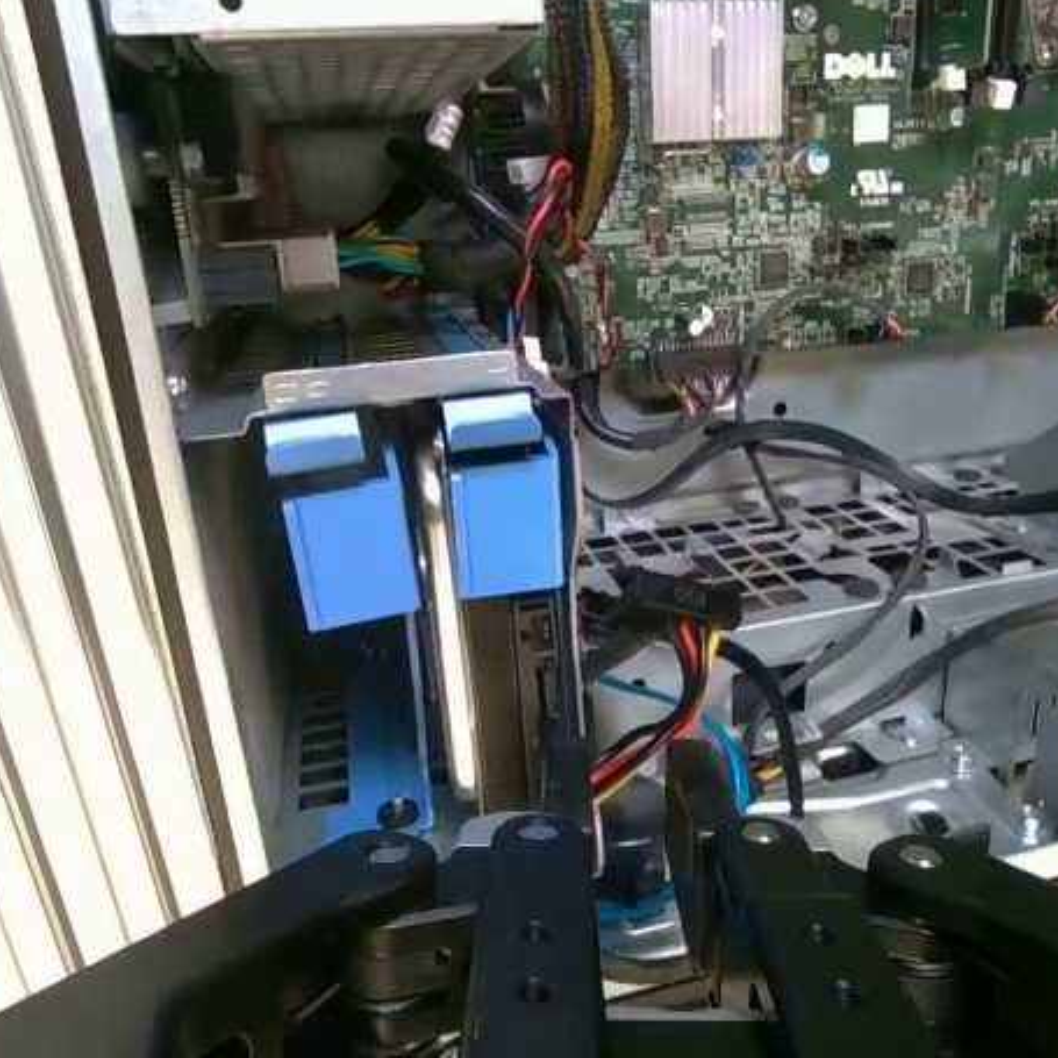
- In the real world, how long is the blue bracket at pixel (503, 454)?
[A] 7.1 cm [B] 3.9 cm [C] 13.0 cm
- B
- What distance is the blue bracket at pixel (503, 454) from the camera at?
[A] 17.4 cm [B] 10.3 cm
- A
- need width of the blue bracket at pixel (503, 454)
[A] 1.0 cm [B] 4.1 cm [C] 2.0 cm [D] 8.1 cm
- C
